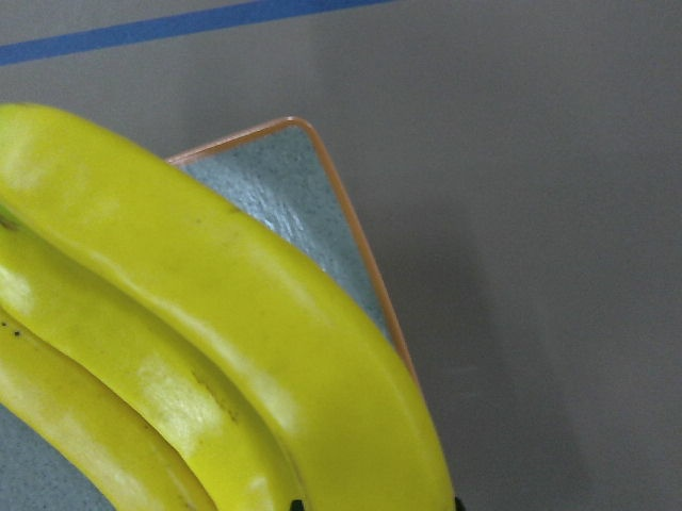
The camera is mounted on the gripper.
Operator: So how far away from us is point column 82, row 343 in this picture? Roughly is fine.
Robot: 17 cm
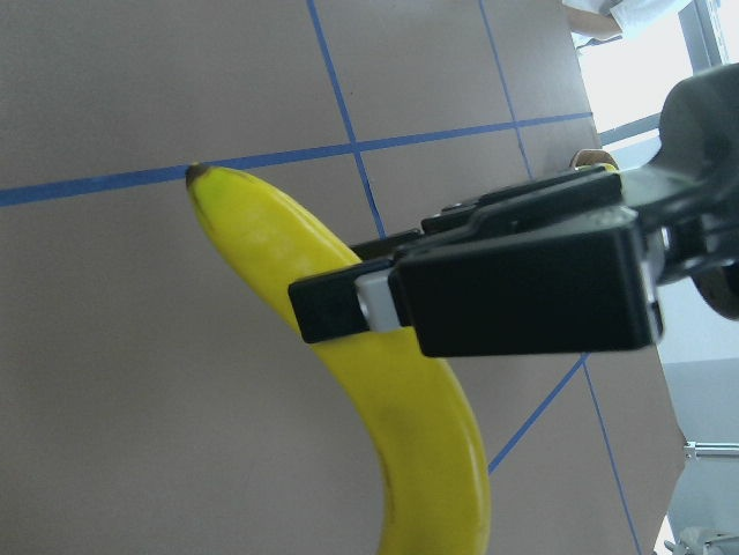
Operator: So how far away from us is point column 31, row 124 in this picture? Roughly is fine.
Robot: 33 cm
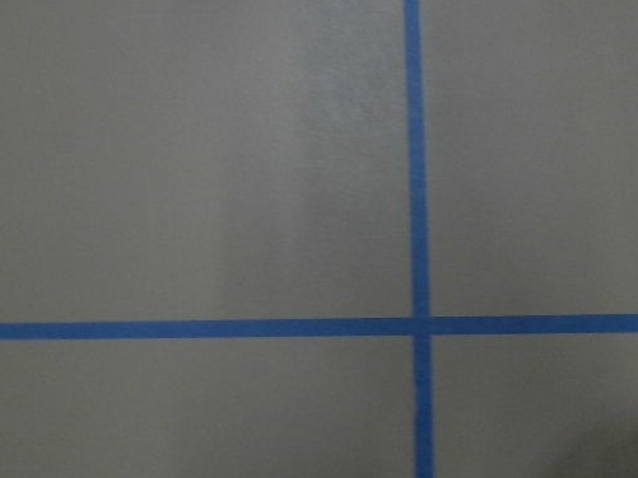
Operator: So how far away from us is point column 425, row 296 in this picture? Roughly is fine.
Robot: 34 cm
